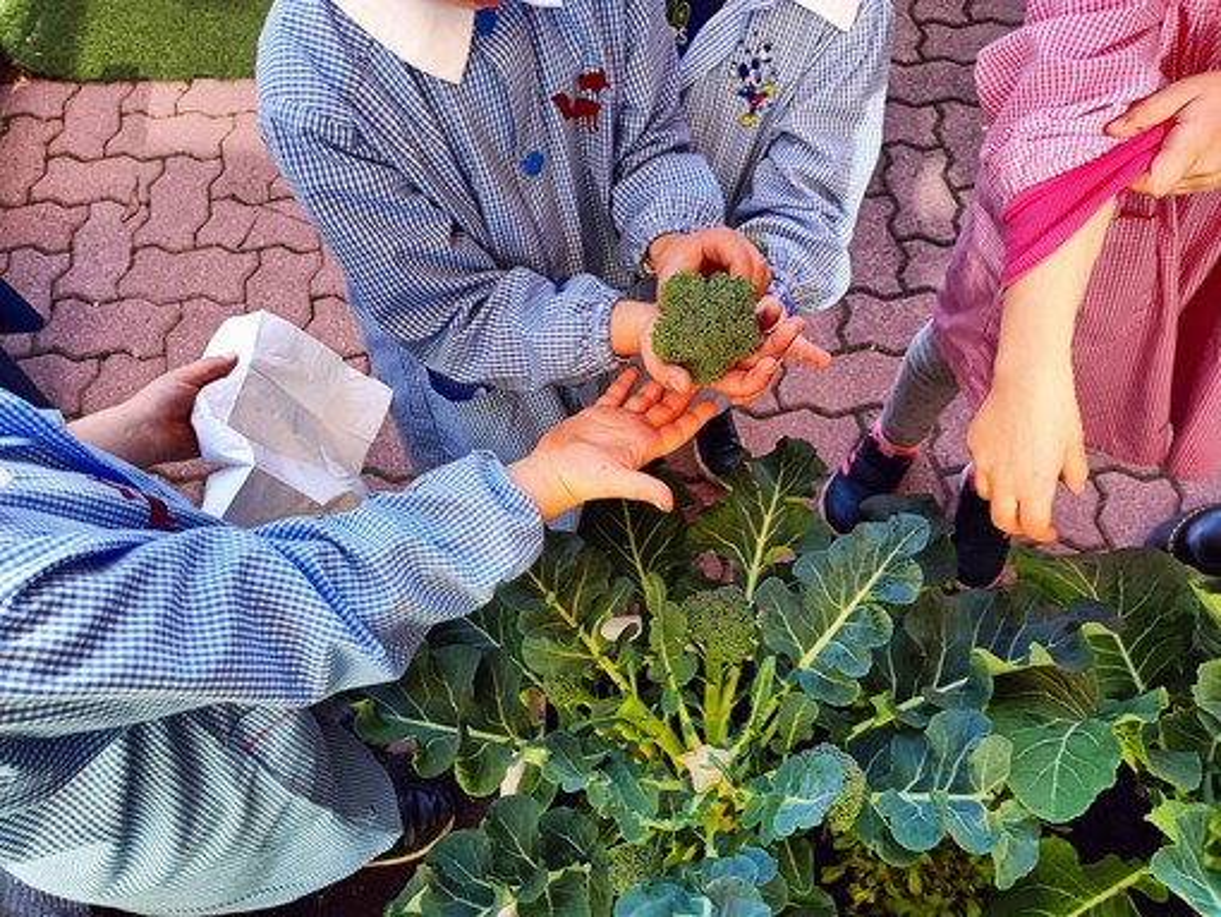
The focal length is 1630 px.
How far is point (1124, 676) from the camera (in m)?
1.09
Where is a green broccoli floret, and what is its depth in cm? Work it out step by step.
Position in the image: (707, 324)
Edge pixels: (693, 377), (721, 274)
Size in pixels = sqrt((721 - 693)^2 + (377 - 274)^2) = 107 px
Real size: about 7.0 cm
Distance = focal length * real size / size in pixels = 1630 * 7.0 / 107 = 106.6 cm
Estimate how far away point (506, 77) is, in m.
1.11
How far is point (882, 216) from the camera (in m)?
2.00
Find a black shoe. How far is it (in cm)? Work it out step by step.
Position in the image: (977, 539)
Edge pixels: (966, 470), (985, 587)
Size in pixels = sqrt((985 - 966)^2 + (587 - 470)^2) = 119 px
Real size: about 11.4 cm
Distance = focal length * real size / size in pixels = 1630 * 11.4 / 119 = 156.2 cm
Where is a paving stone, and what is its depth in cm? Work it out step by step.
Position in the image: (108, 329)
Edge pixels: (39, 333), (175, 324)
Size in pixels = sqrt((175 - 39)^2 + (333 - 324)^2) = 136 px
Real size: about 16.9 cm
Distance = focal length * real size / size in pixels = 1630 * 16.9 / 136 = 202.6 cm
